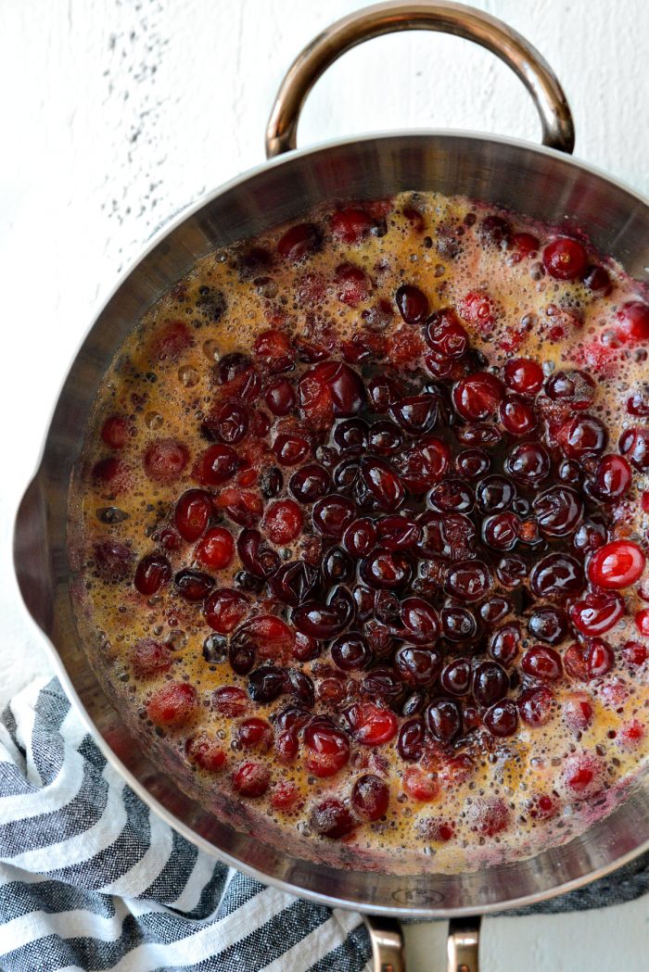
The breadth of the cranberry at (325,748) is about 1.3 cm.
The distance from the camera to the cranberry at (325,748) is 42.7 cm.
